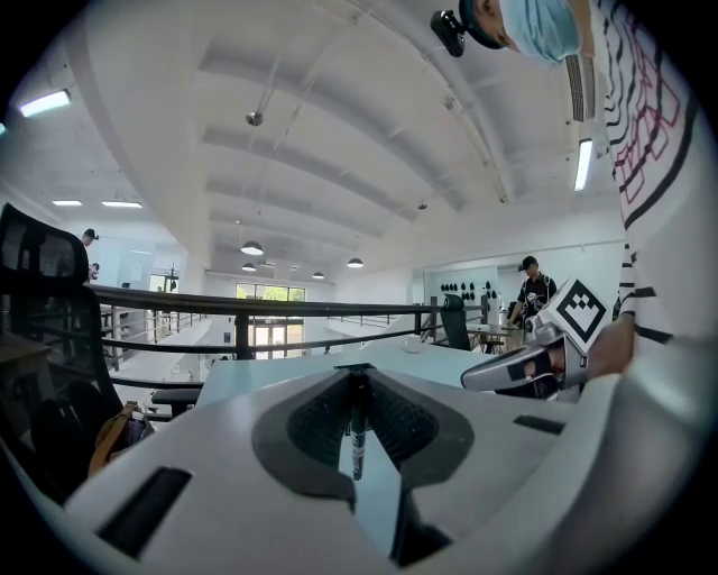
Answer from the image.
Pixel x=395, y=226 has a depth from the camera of 6.10 metres.
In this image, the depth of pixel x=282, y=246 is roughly 6.38 metres.
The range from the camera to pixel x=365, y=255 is 7.41 metres.
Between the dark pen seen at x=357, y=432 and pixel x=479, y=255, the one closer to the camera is the dark pen seen at x=357, y=432.
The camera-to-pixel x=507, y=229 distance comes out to 3.37 metres.
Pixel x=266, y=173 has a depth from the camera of 3.23 metres.
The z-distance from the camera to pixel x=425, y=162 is 2.91 metres.
